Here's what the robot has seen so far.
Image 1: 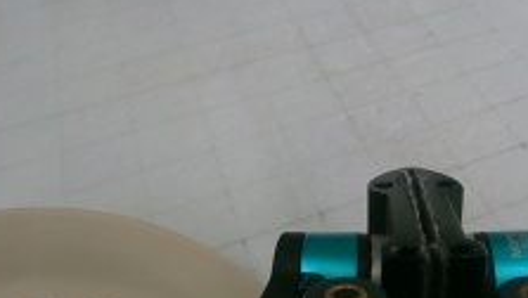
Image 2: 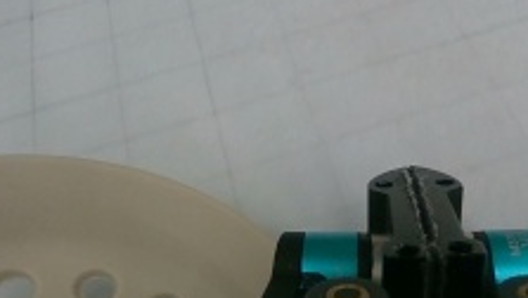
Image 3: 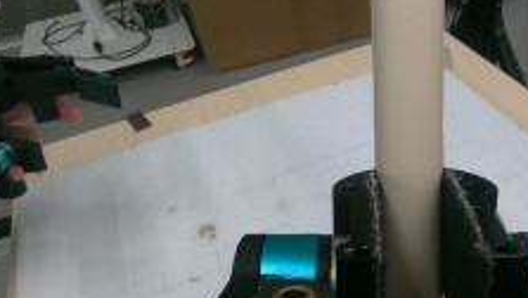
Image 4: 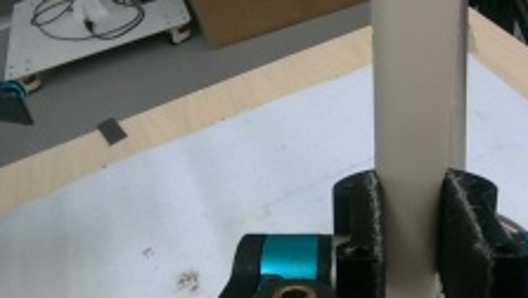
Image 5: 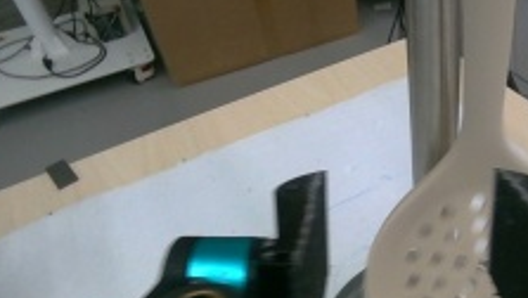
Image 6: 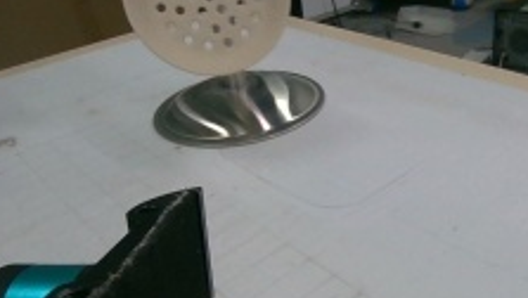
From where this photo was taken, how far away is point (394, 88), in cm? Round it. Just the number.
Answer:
46
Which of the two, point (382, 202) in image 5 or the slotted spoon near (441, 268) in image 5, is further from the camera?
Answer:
point (382, 202) in image 5
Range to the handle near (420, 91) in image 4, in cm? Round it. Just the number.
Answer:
9
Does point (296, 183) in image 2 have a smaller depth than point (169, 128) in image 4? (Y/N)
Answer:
Y
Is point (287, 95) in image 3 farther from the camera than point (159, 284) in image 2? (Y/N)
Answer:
Y
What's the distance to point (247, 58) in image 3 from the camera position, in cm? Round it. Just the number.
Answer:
209
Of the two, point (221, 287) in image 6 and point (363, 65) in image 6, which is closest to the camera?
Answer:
point (221, 287) in image 6
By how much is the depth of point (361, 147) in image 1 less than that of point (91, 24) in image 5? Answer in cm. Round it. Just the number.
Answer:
200
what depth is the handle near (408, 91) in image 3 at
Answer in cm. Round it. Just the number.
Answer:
9
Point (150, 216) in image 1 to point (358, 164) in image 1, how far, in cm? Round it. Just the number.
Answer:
7
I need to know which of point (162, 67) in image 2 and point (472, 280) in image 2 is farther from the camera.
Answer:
point (162, 67) in image 2
